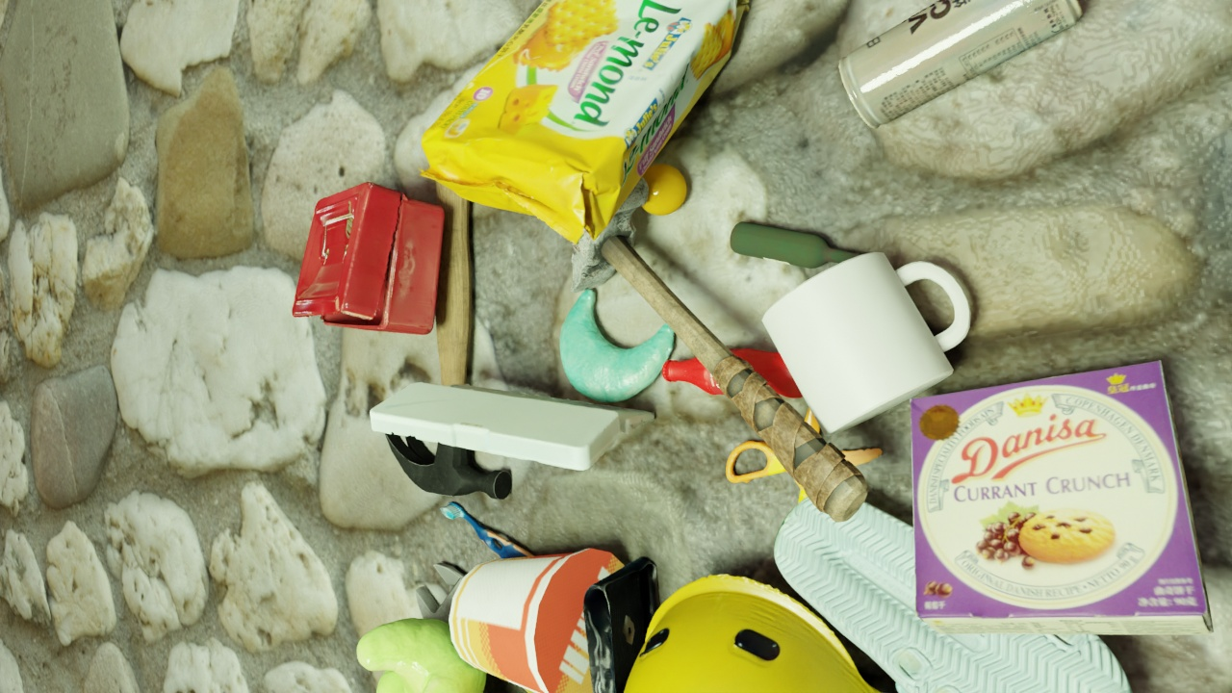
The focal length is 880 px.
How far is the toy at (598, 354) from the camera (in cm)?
73.9
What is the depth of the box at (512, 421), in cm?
71.5
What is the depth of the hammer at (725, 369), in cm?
62.8
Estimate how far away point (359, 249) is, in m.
0.789
